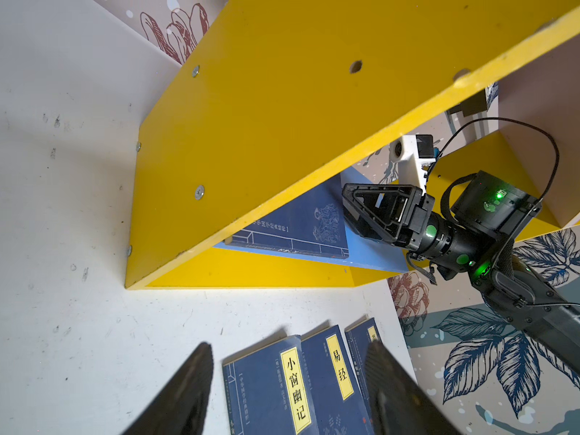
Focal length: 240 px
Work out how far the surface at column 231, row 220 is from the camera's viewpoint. 15.4 cm.
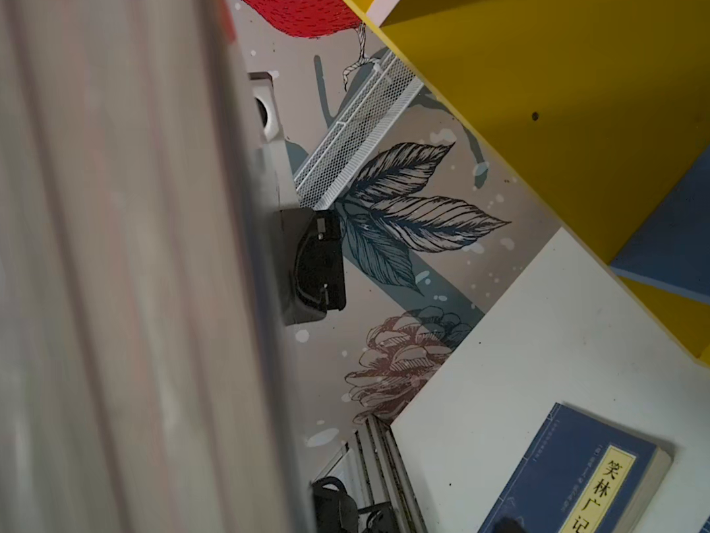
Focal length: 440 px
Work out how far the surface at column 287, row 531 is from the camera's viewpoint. 6.7 cm.
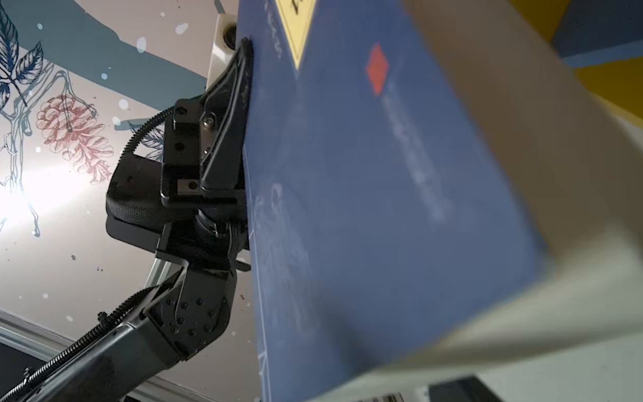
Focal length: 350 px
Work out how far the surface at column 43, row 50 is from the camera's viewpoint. 52.9 cm.
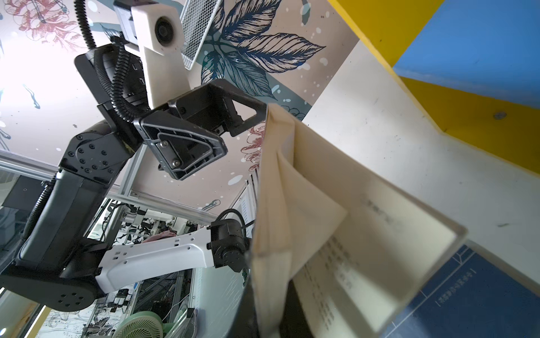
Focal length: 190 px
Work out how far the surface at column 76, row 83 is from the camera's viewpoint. 47.7 cm.
